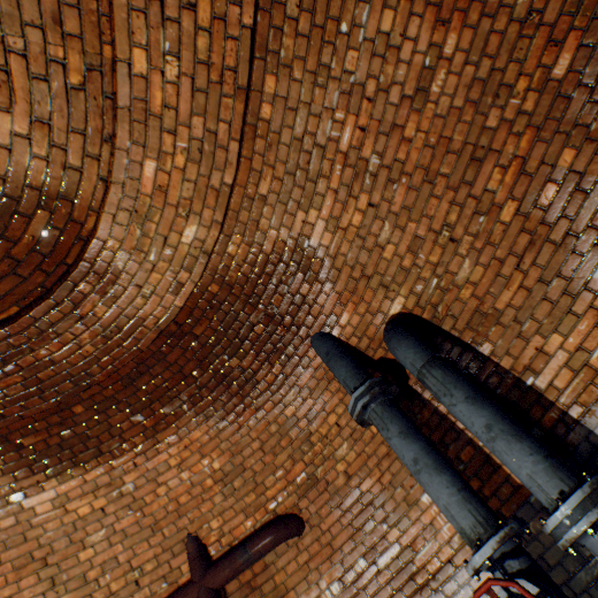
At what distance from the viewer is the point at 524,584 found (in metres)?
1.79

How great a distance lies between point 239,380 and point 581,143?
3395mm

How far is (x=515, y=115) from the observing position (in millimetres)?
2536

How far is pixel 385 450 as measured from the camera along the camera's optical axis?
3428 mm

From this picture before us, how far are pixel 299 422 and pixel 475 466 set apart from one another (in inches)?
66.8

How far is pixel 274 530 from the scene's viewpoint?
342cm

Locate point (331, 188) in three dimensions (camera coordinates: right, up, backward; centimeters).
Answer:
(29, 94, -316)

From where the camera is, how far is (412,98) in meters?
2.78

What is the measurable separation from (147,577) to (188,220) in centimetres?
336

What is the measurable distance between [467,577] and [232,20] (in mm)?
4325

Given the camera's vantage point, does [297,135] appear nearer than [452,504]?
No

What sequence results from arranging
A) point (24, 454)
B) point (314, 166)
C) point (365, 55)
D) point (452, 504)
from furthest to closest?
point (24, 454) > point (314, 166) > point (365, 55) > point (452, 504)

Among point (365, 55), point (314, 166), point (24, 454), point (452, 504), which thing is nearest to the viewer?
point (452, 504)

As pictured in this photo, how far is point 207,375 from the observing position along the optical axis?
3733 mm

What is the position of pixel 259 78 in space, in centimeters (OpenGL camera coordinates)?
(-28, 159, -275)

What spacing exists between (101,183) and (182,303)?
1095mm

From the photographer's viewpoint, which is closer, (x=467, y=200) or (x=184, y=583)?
(x=467, y=200)

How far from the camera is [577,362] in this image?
2.43 metres

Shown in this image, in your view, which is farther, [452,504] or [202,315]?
[202,315]

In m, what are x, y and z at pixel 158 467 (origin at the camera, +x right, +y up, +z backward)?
(-1.41, -1.70, -3.74)

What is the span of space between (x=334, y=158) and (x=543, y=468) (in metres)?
2.61

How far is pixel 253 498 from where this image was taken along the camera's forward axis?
147 inches

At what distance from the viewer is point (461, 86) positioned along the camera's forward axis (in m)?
2.64
